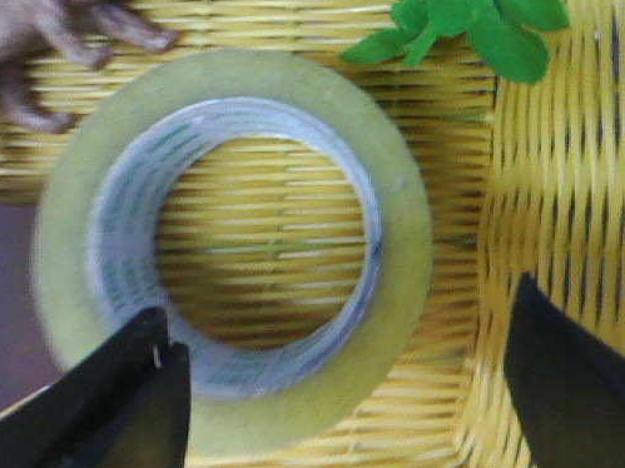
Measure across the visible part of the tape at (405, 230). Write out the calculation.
Physical span: about 11.3 cm
Edges: (73, 137), (400, 351)
Span in pixels = sqrt((400 - 73)^2 + (351 - 137)^2) = 391 px
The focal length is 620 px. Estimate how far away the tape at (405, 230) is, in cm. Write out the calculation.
Depth = focal length * physical span / span in pixels = 620 * 11.3 / 391 = 17.9 cm
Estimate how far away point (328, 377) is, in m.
0.17
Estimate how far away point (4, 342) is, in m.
0.18
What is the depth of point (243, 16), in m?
0.24
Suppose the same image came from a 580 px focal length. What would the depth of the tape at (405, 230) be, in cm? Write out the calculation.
Depth = focal length * physical span / span in pixels = 580 * 11.3 / 391 = 16.8 cm
